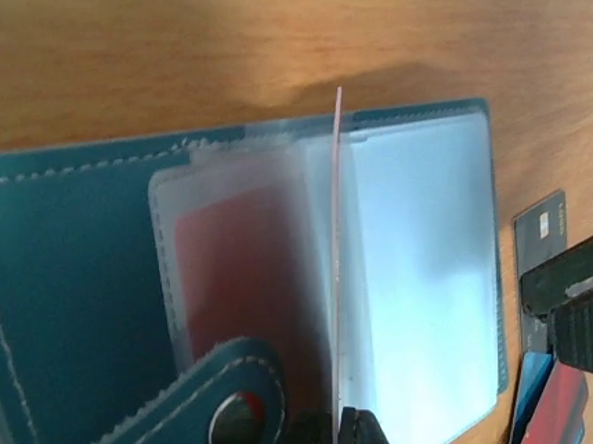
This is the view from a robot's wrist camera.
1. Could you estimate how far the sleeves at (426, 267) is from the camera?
The depth is 14.6 centimeters.
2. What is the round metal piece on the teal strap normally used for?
Fastening the holder shut
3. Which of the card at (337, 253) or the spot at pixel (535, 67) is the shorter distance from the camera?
The card at (337, 253), by the look of it.
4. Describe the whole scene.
An open teal wallet-like holder with stitched edges and clear plastic sleeves lies on a wooden surface. One of its sleeves is seen edge-on, standing up toward the camera, and a strap with a round metal snap is in front. On the right, a few cards lie on the wood, partly behind a dark gripper part.
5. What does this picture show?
It shows a close view of an open teal holder with clear plastic sleeves on a wooden surface, with some cards lying to the right.
